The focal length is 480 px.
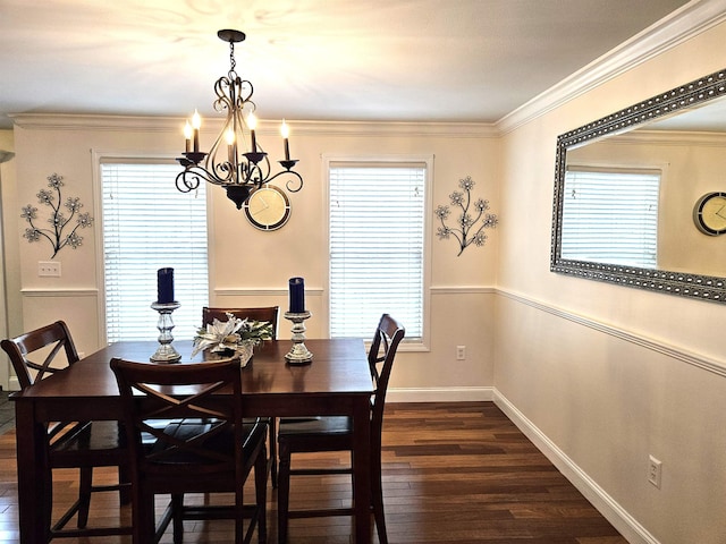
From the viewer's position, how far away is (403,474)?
286 cm

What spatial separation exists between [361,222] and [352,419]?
2119mm

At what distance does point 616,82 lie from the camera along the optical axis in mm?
2391

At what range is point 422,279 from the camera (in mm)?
4020

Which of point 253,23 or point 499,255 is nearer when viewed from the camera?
point 253,23

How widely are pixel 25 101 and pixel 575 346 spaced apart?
3905mm

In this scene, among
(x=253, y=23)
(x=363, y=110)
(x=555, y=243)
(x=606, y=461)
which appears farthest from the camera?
(x=363, y=110)

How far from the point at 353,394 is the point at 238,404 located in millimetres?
443

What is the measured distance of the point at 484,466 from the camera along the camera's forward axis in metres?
2.96

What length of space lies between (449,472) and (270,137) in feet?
9.13

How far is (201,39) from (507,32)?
1.38 m

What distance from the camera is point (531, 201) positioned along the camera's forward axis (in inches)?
132

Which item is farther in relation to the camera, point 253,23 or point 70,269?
point 70,269

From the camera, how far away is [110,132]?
371 centimetres

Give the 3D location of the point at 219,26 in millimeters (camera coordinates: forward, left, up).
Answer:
(2049, 617, 1057)

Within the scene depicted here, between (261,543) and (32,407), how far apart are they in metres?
1.13

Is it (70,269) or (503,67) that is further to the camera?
(70,269)

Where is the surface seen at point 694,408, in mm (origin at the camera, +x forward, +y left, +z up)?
(1887, -1315, -542)

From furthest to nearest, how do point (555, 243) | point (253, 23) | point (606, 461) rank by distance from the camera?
point (555, 243) → point (606, 461) → point (253, 23)

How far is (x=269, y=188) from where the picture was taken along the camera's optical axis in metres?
3.82

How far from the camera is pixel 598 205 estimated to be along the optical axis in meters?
2.50

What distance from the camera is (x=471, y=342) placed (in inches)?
161

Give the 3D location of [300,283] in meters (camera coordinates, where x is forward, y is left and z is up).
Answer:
(2.28, 0.30, -0.06)
